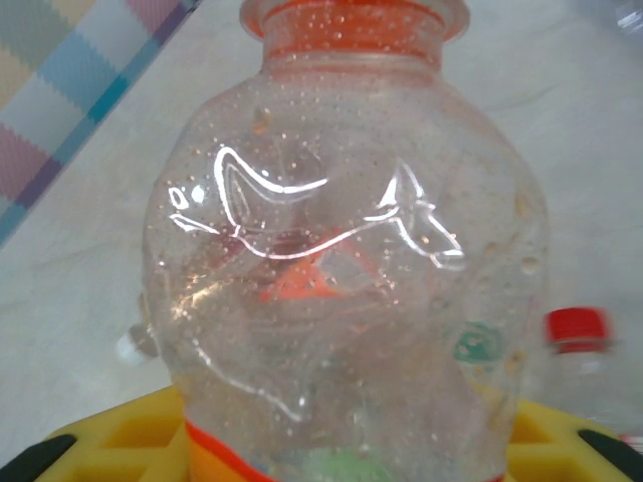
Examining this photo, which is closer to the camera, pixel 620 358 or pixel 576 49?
pixel 620 358

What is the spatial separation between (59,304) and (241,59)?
1.196ft

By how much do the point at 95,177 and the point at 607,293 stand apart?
0.556 m

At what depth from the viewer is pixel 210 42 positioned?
55.2 cm

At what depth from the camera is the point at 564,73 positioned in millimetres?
321

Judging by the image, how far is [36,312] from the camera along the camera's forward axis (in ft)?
1.454

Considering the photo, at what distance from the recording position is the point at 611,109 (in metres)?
0.293

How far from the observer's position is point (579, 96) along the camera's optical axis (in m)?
0.307

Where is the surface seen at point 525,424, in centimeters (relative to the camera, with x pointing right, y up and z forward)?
(3.5, -3.0, 6.5)

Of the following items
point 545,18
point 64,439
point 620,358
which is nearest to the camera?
point 64,439

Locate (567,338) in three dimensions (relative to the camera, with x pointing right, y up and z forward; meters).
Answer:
(0.131, -0.051, 0.205)

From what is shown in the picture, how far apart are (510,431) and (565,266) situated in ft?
0.771

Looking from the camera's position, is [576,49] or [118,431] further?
[576,49]

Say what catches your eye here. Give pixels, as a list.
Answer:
- clear bottle (342, 291)

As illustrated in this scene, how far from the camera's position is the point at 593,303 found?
0.244m

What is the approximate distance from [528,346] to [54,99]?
690mm

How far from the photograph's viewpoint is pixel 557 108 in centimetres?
31.0

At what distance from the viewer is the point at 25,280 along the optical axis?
0.478 metres
